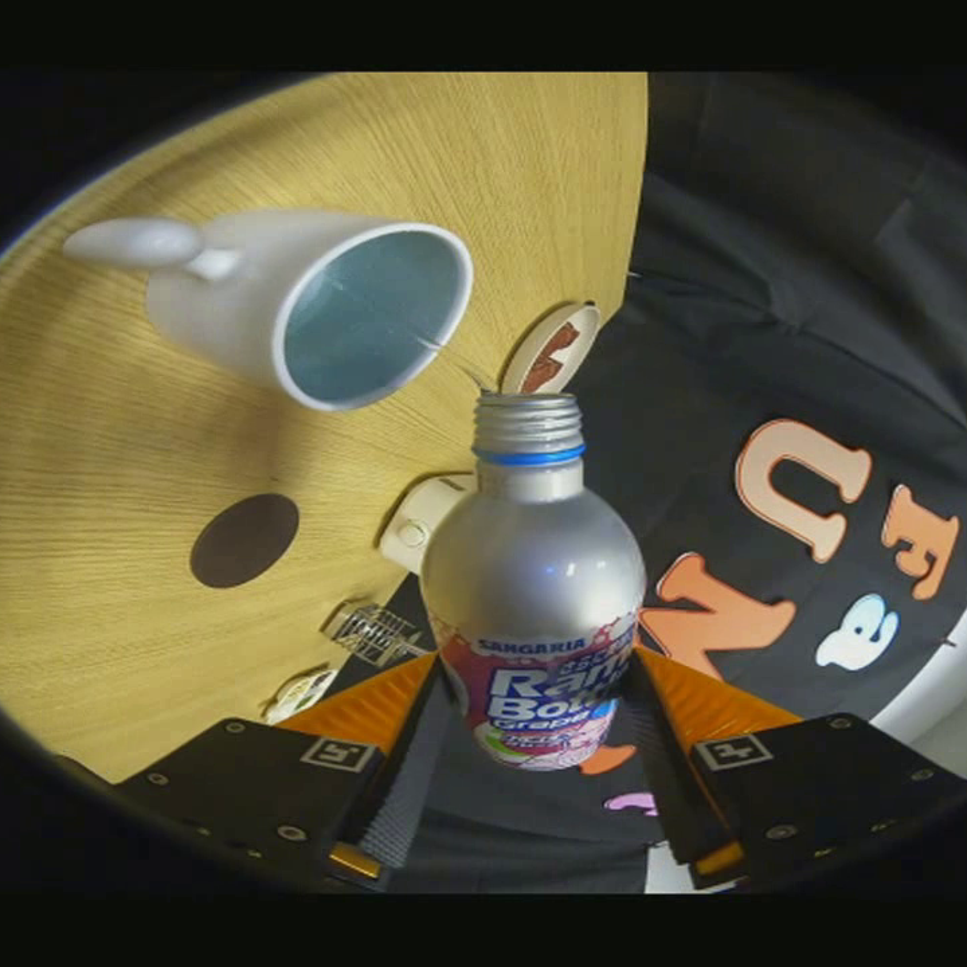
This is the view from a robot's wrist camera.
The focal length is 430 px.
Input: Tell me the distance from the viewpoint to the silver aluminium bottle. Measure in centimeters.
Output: 10.1 centimetres.
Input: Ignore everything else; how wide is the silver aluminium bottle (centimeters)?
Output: 6.1 centimetres.
